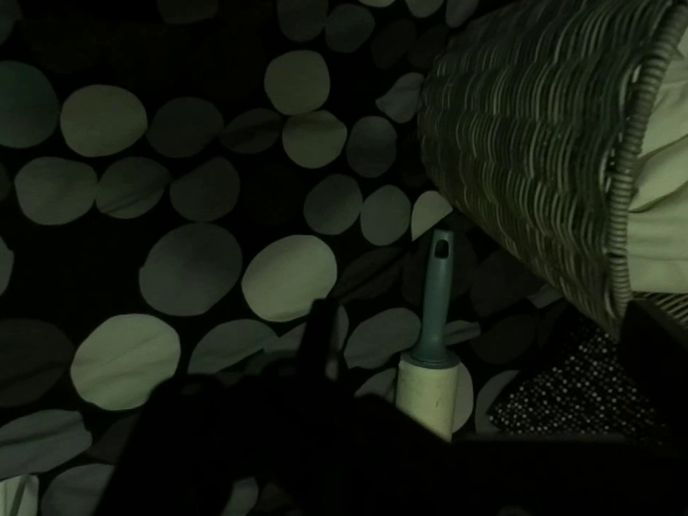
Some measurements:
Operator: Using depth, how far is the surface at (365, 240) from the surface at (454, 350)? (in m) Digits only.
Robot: 0.17
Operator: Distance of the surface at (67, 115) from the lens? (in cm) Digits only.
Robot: 38
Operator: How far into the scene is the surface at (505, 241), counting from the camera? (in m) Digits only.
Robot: 0.38
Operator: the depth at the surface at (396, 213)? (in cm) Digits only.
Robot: 49
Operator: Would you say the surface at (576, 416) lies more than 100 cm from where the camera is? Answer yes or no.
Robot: No
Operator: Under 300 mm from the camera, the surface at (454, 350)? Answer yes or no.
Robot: No
